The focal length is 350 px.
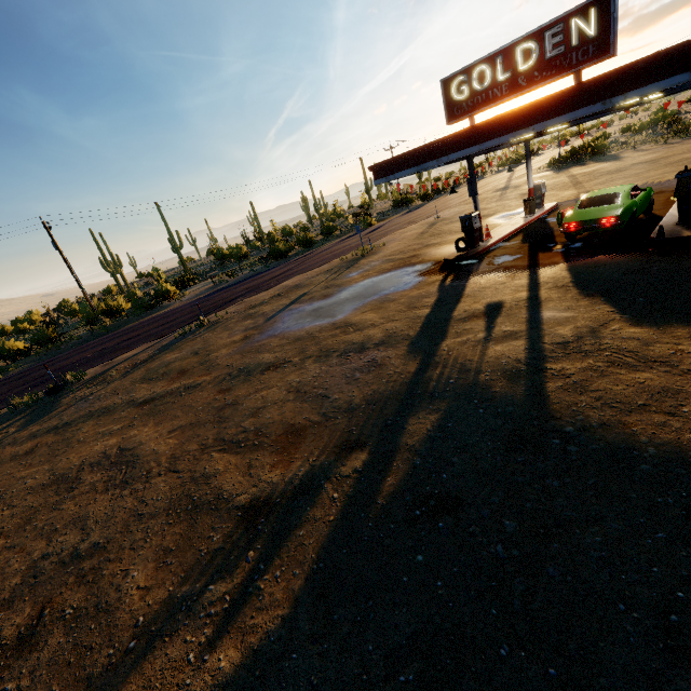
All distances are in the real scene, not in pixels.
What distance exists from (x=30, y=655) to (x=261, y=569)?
118 inches

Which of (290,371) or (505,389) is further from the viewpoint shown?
(290,371)

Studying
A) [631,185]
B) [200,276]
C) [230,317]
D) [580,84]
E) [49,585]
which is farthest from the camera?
[200,276]

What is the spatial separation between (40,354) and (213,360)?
19.2 metres

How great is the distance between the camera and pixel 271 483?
582 centimetres

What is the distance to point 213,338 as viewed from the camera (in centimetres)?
1493

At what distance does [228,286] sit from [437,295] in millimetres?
20410

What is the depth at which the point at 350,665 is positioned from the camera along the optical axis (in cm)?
326

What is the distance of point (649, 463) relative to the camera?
4.21m

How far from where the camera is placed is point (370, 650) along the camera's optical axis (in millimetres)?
3318

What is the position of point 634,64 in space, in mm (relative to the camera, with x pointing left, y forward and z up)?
(-6864, 8211, 6684)

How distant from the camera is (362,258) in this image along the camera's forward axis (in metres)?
22.1

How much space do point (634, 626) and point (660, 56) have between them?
11299 millimetres

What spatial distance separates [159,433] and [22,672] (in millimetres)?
4818

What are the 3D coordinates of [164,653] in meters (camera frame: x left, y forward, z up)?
(2.02, 3.86, -3.45)

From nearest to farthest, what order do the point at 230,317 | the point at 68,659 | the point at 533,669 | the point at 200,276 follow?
the point at 533,669 → the point at 68,659 → the point at 230,317 → the point at 200,276

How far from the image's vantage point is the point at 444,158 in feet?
40.8

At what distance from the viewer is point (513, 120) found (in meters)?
10.5

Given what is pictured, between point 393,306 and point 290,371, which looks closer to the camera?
point 290,371

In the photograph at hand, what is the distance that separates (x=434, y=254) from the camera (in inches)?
706

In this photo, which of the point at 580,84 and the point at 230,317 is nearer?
the point at 580,84

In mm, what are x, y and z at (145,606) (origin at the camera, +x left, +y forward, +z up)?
(2586, 4461, -3367)

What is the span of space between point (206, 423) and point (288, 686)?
6.02 metres
